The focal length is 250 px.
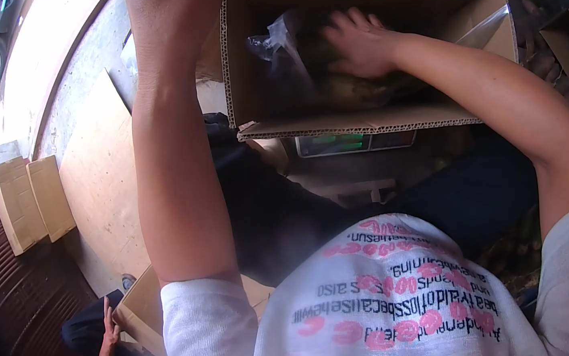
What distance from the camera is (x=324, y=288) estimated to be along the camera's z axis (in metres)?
0.222

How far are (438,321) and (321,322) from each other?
0.324 ft

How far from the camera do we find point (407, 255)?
226 millimetres

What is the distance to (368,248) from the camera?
0.264 meters

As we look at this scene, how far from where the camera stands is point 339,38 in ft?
0.958

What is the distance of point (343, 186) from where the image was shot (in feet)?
2.145

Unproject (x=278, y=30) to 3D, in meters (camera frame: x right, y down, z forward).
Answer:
(-0.011, -0.128, 0.192)

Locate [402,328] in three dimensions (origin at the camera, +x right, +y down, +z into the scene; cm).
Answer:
(9.4, 13.5, 17.0)

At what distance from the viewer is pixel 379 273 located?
0.728 ft

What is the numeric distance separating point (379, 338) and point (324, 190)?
1.655ft

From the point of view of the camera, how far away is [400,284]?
0.669 ft

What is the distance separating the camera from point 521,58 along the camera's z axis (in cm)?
42.1

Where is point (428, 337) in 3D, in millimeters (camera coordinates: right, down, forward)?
(107, 136, 147)

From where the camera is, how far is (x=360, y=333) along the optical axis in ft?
0.562
